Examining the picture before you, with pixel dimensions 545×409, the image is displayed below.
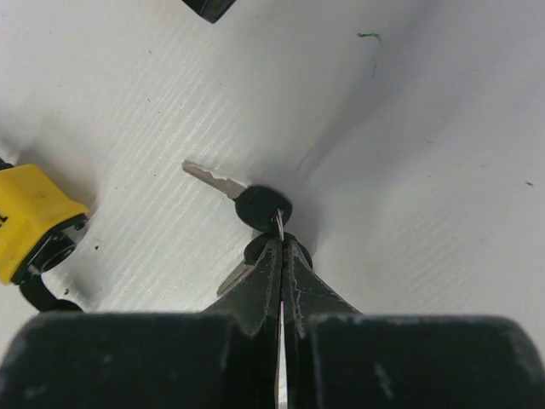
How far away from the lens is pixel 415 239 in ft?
0.55

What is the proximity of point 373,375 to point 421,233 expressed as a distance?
0.15m

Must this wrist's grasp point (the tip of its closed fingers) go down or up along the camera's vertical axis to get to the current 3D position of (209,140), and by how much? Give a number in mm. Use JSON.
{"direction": "up", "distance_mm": 46}

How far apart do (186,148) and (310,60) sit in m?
0.07

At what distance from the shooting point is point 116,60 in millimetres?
161

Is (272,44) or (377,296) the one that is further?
(377,296)

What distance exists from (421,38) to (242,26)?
0.07 meters

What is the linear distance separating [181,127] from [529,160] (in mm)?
151

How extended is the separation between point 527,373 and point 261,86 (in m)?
0.14

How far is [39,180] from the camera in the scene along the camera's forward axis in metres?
0.17

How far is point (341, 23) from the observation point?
0.14m

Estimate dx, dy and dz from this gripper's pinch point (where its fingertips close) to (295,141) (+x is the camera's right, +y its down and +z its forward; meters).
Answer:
(0.006, -0.045, 0.012)

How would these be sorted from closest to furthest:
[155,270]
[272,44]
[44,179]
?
[272,44], [44,179], [155,270]

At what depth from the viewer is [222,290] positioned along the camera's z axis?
189 mm

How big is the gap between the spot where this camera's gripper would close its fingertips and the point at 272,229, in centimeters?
2.1

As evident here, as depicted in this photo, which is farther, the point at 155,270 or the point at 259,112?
the point at 155,270

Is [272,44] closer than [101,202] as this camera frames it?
Yes

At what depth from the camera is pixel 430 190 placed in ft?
0.53

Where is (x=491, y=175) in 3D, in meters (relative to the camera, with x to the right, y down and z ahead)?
(0.095, -0.013, 0.155)

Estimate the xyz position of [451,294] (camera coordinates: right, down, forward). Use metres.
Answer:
(0.087, 0.044, 0.175)

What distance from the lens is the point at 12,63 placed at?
0.548 ft

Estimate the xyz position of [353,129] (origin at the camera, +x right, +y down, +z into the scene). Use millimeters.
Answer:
(35, -32, 157)

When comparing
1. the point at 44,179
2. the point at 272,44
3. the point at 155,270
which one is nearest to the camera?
the point at 272,44

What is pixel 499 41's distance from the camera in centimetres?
13.9

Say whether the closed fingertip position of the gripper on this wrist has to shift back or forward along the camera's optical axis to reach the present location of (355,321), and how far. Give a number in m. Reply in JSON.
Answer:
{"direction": "back", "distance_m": 0.115}

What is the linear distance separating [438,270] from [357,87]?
93 mm

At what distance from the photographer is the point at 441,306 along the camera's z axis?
17.7 centimetres
